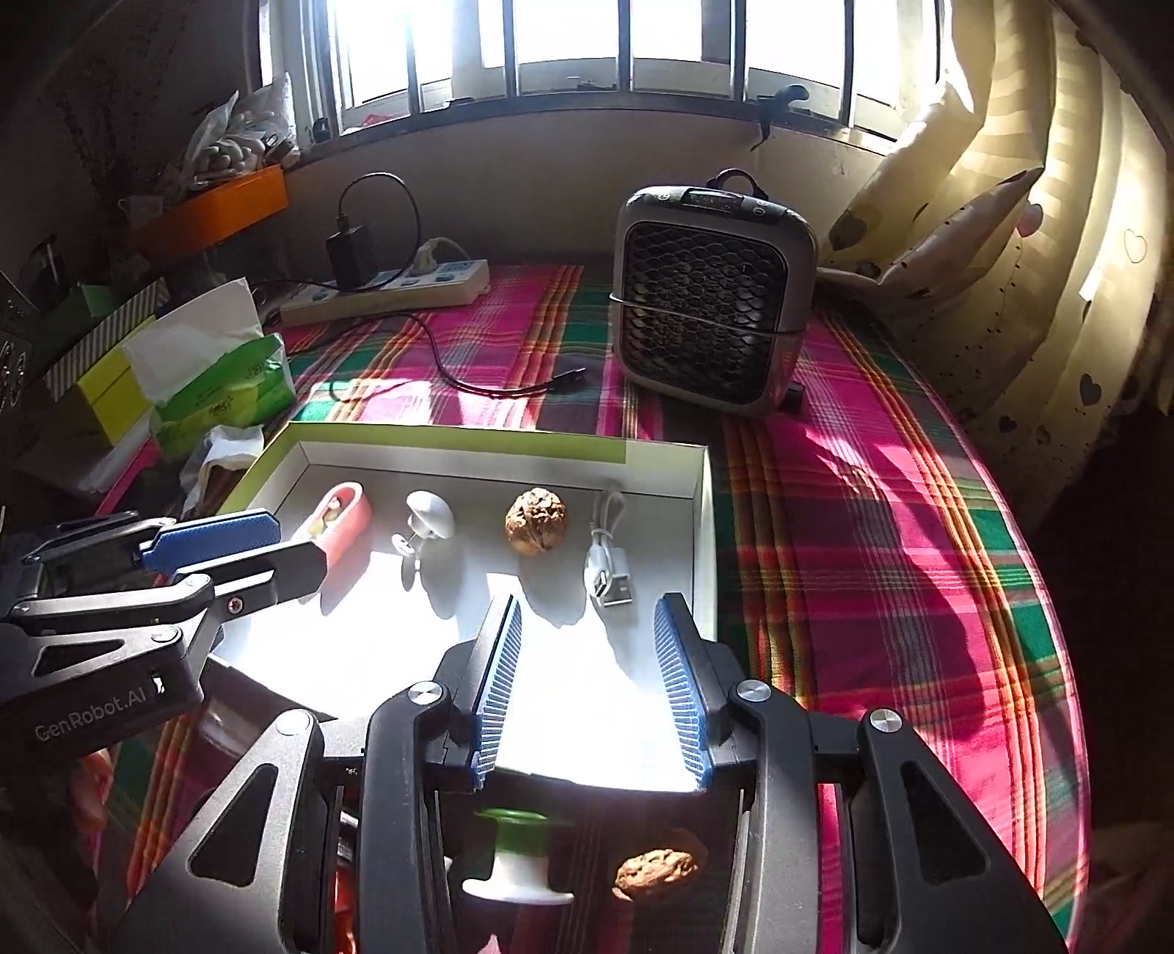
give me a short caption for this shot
Robot grippers over a box of small items
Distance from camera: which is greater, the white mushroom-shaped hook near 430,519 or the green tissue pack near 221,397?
The green tissue pack.
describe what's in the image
Two black grippers with blue pads reach toward a shallow white box holding a walnut, a white cable and other small items, on a plaid-covered table by a sunlit window.
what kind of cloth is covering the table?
a bright plaid tablecloth, mostly pink
